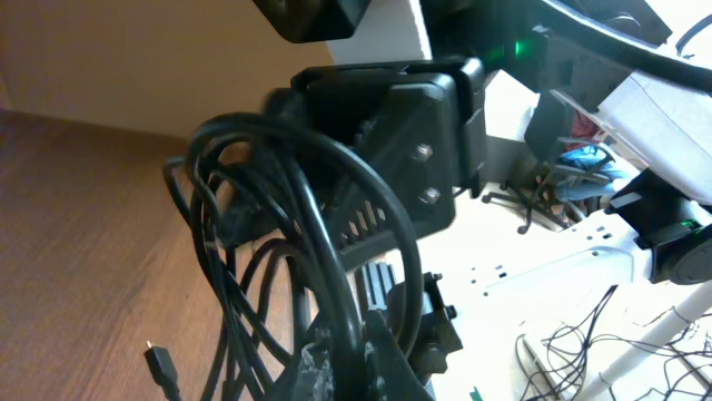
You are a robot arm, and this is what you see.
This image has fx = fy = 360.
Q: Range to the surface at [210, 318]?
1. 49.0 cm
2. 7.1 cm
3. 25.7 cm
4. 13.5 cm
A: 1
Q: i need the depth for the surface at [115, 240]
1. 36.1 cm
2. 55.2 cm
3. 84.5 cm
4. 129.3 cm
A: 2
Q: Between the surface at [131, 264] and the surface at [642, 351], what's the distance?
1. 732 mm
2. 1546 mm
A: 2
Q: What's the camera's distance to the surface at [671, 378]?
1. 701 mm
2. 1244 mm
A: 2
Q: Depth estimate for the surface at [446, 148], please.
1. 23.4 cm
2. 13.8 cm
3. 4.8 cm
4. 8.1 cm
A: 2
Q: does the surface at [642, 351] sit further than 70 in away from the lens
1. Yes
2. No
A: 2
